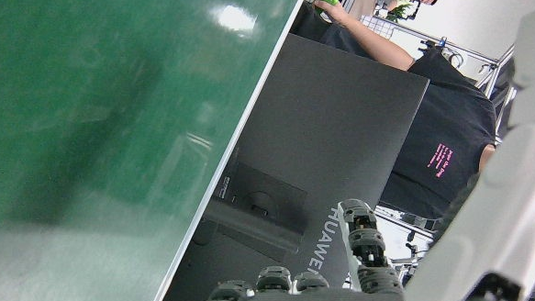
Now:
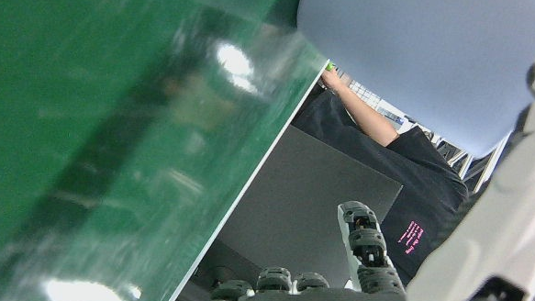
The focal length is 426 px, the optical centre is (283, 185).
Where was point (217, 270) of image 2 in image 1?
[253, 196]
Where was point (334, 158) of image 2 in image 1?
[355, 64]
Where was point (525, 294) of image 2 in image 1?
on the gripper
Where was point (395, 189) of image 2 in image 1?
[421, 85]
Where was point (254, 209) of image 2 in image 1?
[281, 131]
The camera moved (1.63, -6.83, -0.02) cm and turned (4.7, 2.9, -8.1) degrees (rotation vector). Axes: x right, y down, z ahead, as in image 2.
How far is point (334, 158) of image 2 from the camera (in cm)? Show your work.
Match in image 1: (355, 64)
Lens distortion: small
Without the rotation = (355, 64) rotated by (-4.7, -2.9, 8.1) degrees = (345, 111)
Parallax in y = 111 - 158 = -47 px
Pixels from centre = 111 - 185 = -74 px
Depth = (focal length × move down - pixels from centre × move ahead) / parallax = (426 × (-6.83) - (-74) × (-0.02)) / (-47) = (-2909.58 - 1.48) / (-47) = -2911.06 / (-47) = 61.9 cm
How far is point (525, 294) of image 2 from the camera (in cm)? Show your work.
Match in image 1: it moves with the camera, so can't triangulate
Estimated depth ≈ 7.5 cm
